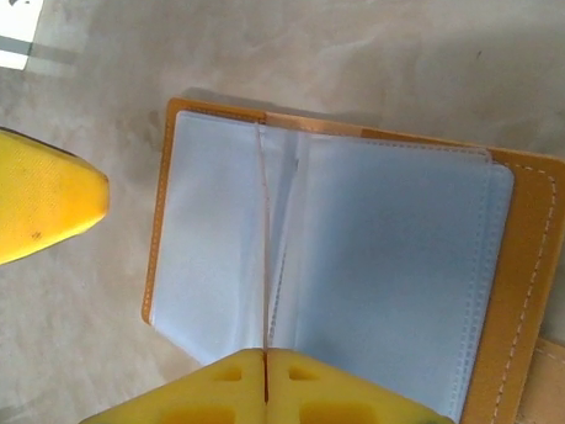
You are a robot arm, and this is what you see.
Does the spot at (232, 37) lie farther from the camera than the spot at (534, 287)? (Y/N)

Y

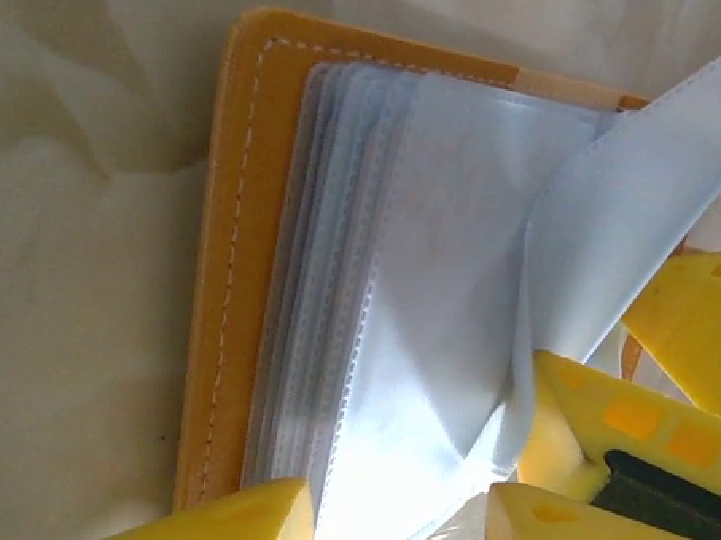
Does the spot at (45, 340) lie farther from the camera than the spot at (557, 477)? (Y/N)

N

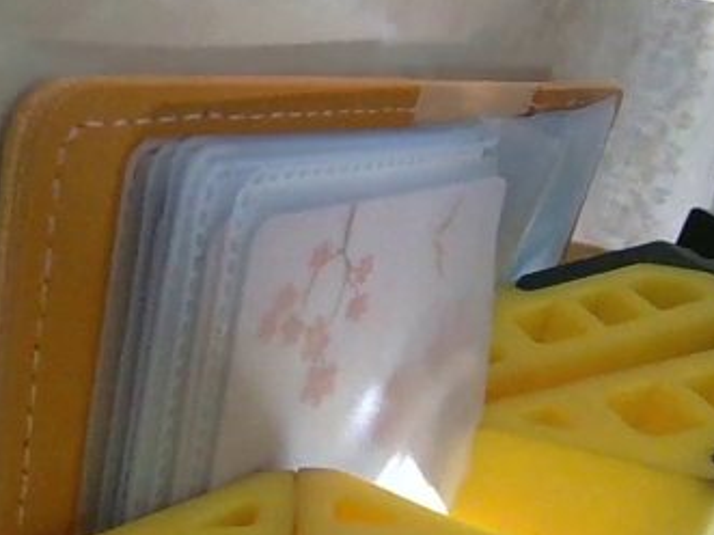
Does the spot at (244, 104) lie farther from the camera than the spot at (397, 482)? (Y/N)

N

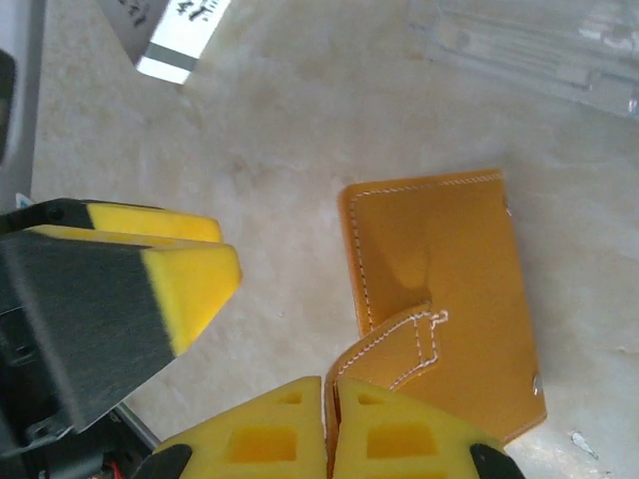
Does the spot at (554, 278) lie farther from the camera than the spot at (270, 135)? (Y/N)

N

